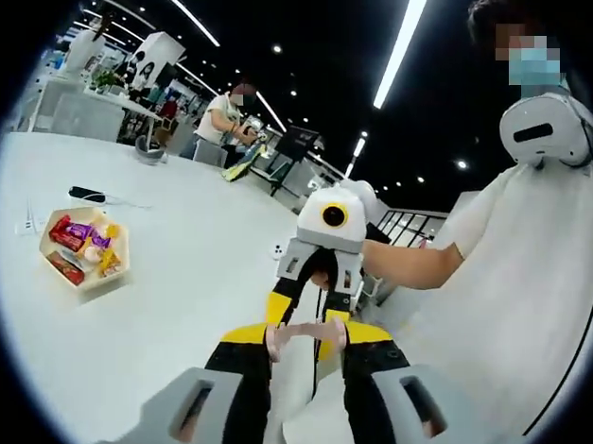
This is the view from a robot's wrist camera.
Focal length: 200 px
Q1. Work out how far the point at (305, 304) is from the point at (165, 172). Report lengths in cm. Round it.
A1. approximately 83 cm

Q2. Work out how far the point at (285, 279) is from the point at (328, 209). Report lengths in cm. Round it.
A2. approximately 8 cm

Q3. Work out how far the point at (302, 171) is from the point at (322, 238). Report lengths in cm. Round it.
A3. approximately 607 cm

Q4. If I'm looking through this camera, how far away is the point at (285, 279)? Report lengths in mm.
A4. approximately 185 mm

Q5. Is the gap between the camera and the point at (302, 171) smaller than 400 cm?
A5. no

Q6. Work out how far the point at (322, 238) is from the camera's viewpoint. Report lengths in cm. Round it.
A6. approximately 22 cm

